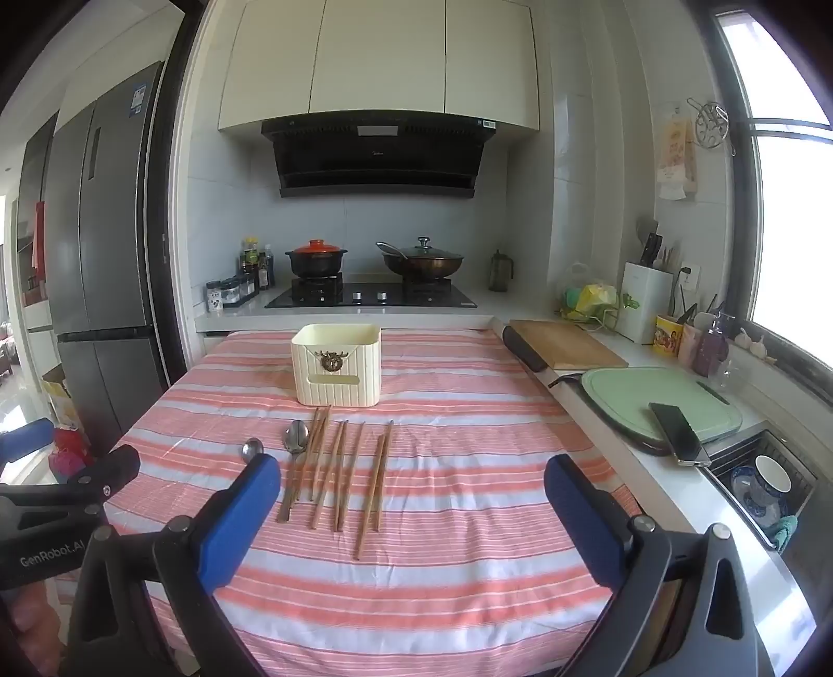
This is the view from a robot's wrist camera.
width of the cream utensil holder at x=337, y=360 more than 300 millimetres?
No

Which horizontal direction should the metal spoon at x=253, y=445 be moved so that it is in the centre of the image, not off to one side?
Right

